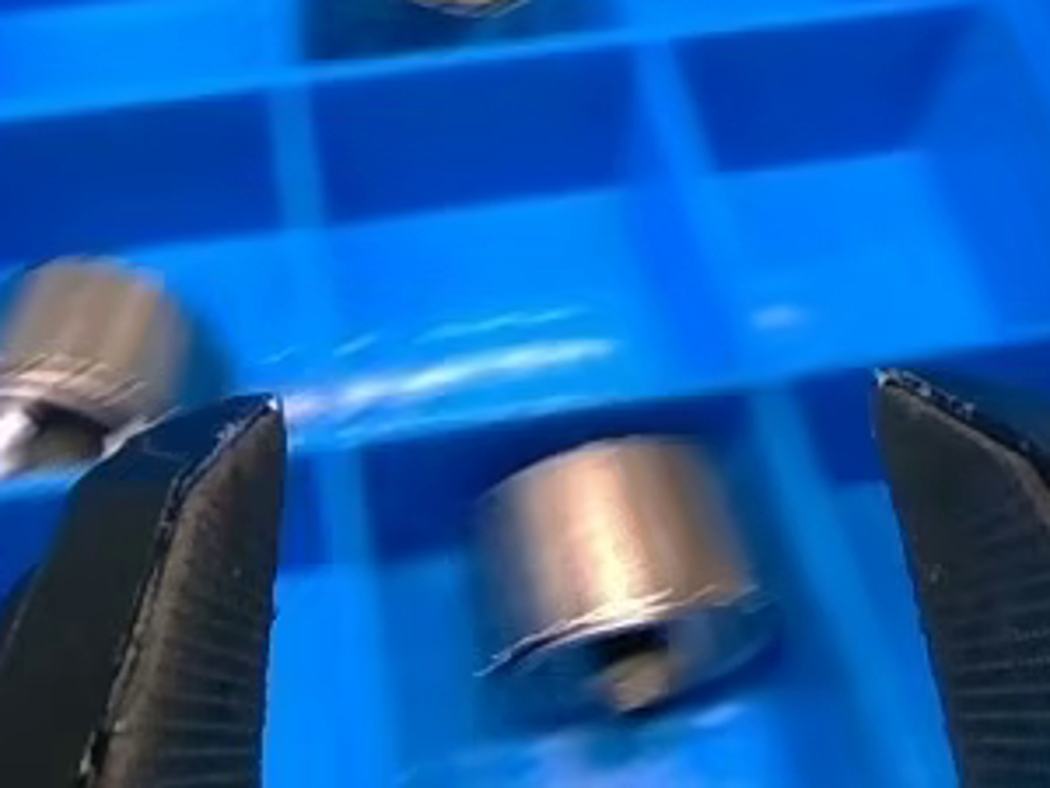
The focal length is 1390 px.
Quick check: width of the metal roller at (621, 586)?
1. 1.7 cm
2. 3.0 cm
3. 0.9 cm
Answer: 2
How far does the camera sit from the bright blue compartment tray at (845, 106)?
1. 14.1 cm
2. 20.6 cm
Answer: 2
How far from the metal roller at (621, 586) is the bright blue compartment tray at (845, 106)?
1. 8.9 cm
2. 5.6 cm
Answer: 1
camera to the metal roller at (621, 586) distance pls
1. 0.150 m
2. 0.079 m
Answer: 1
